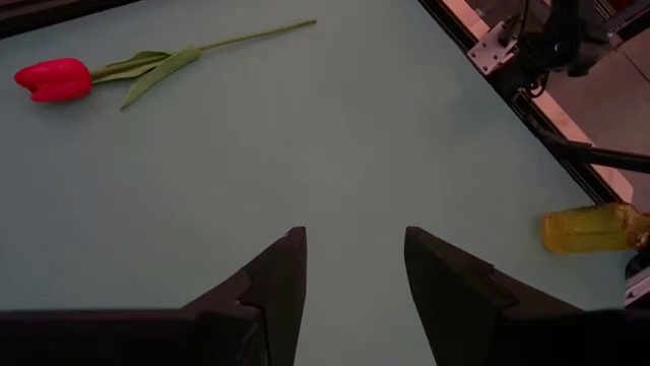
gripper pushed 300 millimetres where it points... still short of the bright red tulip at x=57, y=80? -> No.
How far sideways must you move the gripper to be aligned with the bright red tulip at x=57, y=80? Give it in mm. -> About 229 millimetres left, I think.
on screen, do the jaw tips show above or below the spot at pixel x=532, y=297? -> In the image, the jaw tips are above the spot at pixel x=532, y=297.
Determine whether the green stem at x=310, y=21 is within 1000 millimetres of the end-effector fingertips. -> Yes.
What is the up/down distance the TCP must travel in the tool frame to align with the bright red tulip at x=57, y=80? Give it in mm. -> 46 millimetres up in the wrist view.
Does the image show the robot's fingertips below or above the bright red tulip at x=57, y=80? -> The robot's fingertips appear below the bright red tulip at x=57, y=80 in the image.
